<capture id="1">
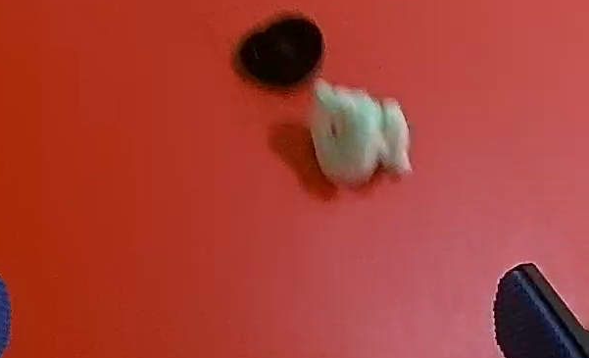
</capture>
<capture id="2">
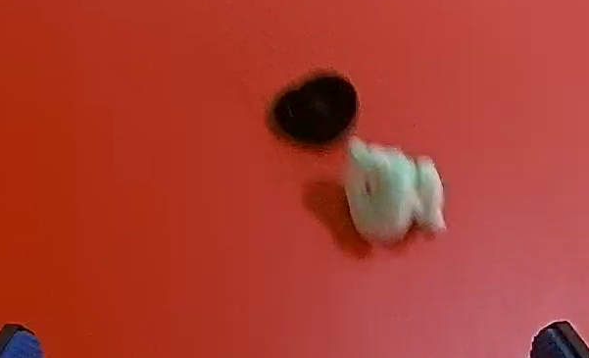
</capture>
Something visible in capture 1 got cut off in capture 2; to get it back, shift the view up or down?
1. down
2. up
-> 1.
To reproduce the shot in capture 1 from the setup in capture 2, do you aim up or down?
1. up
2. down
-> 2.
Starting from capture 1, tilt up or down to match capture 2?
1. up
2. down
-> 1.
